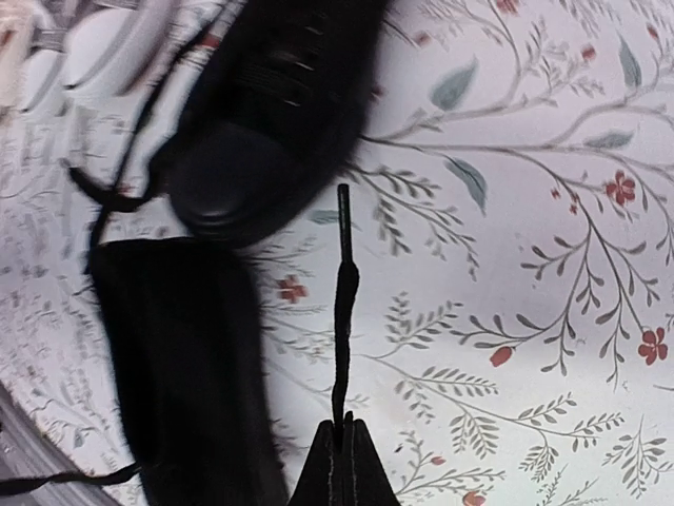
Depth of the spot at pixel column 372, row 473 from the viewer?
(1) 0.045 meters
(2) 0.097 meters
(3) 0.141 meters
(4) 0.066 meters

(4)

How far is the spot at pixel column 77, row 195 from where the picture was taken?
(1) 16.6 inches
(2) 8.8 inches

(2)

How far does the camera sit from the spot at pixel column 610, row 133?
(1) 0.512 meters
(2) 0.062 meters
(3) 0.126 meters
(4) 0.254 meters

(3)

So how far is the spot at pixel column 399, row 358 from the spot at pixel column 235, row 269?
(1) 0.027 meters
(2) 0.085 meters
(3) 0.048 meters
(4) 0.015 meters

(2)

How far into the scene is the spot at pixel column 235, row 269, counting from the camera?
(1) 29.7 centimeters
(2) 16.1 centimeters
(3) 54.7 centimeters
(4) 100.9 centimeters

(2)

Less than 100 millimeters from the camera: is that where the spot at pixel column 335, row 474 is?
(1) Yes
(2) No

(1)

